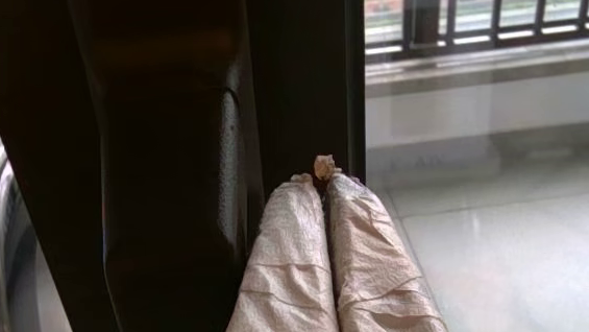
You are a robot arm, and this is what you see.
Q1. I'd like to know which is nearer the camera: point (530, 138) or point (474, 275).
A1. point (474, 275)

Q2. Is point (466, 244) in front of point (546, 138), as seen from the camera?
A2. yes

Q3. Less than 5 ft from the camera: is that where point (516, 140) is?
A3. no

